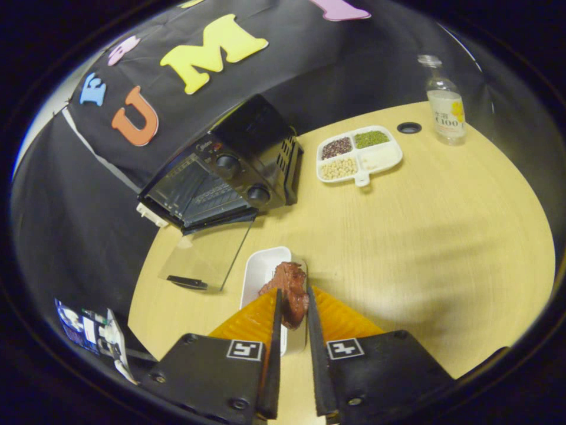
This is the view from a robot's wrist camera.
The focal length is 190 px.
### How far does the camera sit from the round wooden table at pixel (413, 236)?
Approximately 19.5 cm

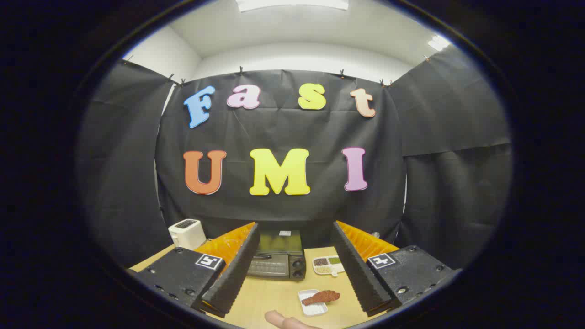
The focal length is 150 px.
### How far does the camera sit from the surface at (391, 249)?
Approximately 7.3 cm

